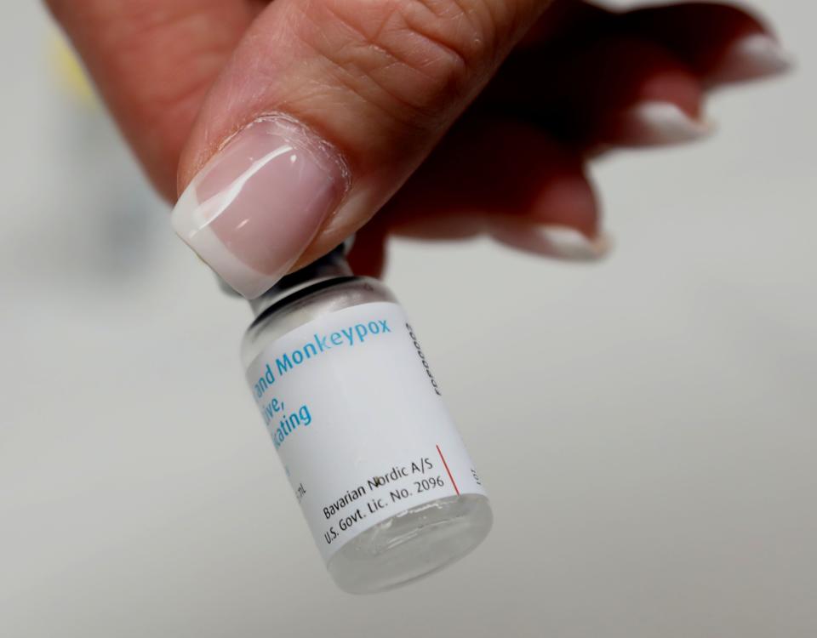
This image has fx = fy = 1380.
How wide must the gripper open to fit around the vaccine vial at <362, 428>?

1.6 cm.

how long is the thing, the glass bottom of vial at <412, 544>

1.6 cm.

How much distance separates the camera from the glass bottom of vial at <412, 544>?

12.9 cm.

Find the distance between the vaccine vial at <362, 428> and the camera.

12.4 cm.

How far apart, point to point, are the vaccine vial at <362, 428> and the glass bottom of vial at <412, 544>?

1.3 cm.

